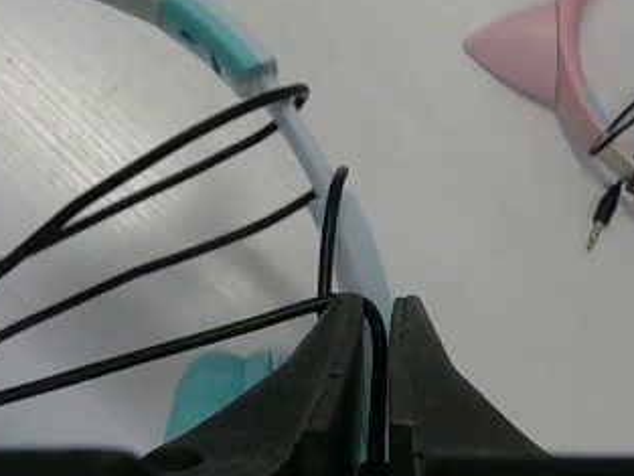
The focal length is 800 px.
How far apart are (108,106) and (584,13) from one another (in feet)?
0.772

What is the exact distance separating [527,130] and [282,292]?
0.462 feet

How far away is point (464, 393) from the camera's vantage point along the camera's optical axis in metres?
0.095

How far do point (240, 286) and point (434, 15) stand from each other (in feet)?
0.529

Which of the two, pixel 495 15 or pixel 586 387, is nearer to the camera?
pixel 586 387

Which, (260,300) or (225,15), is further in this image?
(260,300)

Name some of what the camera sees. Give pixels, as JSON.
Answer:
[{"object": "thin black cable", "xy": [49, 238]}]

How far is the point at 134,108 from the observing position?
36.4 centimetres

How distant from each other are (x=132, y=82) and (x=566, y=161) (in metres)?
0.206

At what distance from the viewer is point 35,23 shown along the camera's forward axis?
367 mm

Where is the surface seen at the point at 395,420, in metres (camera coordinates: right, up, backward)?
(0.009, -0.020, -0.089)

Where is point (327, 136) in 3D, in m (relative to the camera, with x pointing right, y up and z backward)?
(0.005, 0.047, -0.369)

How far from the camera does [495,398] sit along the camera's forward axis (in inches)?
13.97

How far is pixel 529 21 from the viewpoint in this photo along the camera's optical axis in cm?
36.9

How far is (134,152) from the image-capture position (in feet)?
1.184

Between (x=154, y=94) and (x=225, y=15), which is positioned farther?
(x=154, y=94)

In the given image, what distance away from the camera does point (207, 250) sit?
1.166ft

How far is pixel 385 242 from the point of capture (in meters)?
0.363
